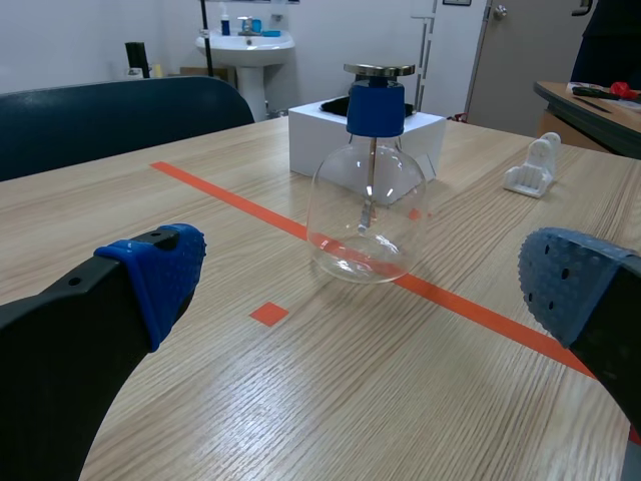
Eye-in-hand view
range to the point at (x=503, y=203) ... 45.6 cm
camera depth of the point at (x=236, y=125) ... 71.4 cm
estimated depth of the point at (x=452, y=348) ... 25.5 cm
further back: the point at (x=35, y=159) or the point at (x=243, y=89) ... the point at (x=243, y=89)
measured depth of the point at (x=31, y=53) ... 128.1 cm
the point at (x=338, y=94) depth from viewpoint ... 258.9 cm
